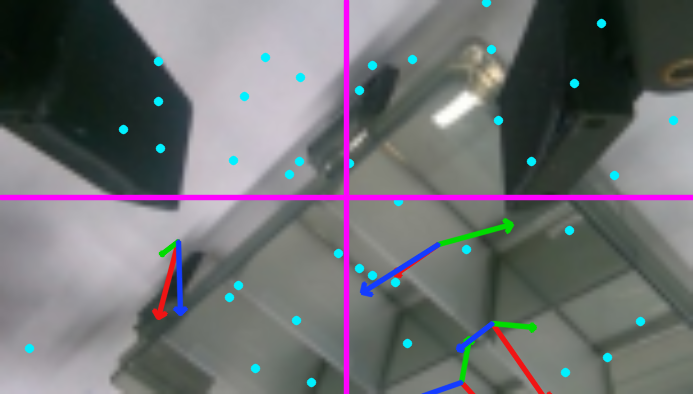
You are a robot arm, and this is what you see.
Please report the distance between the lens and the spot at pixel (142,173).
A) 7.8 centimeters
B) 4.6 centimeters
A
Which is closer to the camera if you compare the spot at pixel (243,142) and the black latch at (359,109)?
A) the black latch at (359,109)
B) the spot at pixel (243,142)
A
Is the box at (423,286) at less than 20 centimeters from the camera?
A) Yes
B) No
A
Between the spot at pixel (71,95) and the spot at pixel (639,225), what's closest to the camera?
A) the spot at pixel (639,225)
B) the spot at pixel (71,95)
B
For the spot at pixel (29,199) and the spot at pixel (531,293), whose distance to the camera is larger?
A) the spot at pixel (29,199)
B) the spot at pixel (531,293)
A
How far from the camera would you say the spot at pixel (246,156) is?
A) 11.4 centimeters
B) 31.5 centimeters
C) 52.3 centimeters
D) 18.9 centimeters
D
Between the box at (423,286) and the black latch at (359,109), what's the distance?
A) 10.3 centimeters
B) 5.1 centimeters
B
